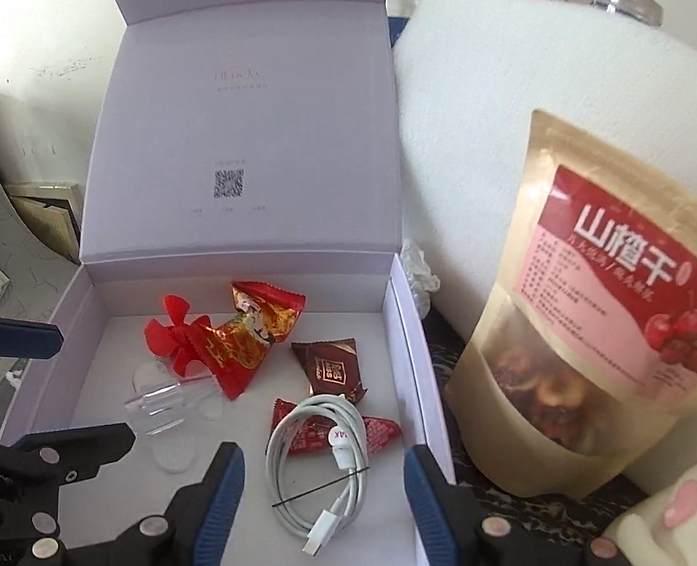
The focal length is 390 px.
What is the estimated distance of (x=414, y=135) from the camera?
0.247 metres

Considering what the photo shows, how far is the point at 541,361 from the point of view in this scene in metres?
0.161

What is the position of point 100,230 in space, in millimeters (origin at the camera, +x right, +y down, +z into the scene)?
(-170, -44, 227)

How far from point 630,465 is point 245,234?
0.295 metres

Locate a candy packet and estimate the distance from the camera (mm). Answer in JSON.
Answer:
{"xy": [257, 325], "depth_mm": 227}

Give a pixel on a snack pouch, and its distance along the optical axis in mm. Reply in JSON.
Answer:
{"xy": [619, 318], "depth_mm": 126}

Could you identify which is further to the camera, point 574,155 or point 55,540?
point 574,155

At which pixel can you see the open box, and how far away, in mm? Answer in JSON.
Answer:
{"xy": [413, 356], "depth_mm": 204}

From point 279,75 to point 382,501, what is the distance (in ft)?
0.927

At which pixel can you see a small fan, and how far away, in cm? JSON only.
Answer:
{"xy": [175, 337], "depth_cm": 21.9}

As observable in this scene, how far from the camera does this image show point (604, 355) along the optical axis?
0.133 metres

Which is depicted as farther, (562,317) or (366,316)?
(366,316)

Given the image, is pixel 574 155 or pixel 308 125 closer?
pixel 574 155

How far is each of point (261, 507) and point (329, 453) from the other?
4.8 cm

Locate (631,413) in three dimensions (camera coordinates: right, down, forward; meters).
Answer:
(0.133, 0.053, 0.135)

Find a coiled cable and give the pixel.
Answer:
(325, 468)

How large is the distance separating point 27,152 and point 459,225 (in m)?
0.957

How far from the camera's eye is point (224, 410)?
21.0 centimetres

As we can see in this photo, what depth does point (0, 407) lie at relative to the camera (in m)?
0.189

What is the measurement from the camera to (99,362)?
0.744ft

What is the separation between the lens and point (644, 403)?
0.129 m

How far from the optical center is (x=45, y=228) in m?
0.726
